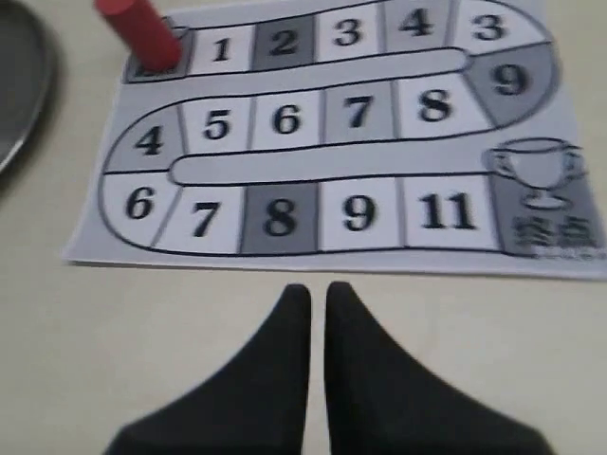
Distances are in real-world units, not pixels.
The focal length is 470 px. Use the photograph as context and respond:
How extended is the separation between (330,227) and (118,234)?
0.132m

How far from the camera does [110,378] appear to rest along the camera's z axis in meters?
0.249

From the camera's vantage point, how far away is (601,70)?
267 mm

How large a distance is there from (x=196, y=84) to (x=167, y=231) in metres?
0.114

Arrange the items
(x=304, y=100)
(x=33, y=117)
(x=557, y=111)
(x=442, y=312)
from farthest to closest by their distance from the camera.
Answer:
(x=33, y=117)
(x=304, y=100)
(x=557, y=111)
(x=442, y=312)

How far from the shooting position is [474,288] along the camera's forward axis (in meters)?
0.229

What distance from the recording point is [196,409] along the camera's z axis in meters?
0.061

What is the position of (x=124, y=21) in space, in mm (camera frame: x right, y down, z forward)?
(-115, -121, 305)

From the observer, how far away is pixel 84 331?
0.265m

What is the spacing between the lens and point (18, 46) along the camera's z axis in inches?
15.32

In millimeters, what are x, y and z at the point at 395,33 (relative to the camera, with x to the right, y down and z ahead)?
(62, -116, 312)

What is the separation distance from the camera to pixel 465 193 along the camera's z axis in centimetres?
25.1

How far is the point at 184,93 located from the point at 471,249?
0.219 metres

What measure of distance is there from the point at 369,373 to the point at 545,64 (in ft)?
0.872

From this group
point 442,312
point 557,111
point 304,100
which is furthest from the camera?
point 304,100

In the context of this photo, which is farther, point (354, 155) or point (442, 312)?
point (354, 155)

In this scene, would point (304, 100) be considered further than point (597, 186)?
Yes

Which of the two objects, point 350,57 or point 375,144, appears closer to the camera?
point 375,144

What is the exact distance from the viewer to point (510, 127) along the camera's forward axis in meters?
0.263

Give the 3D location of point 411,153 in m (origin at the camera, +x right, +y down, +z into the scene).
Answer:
(0.063, -0.032, 0.270)

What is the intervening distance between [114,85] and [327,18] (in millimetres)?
165

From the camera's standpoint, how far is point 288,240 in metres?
0.262

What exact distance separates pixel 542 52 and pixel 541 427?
207mm
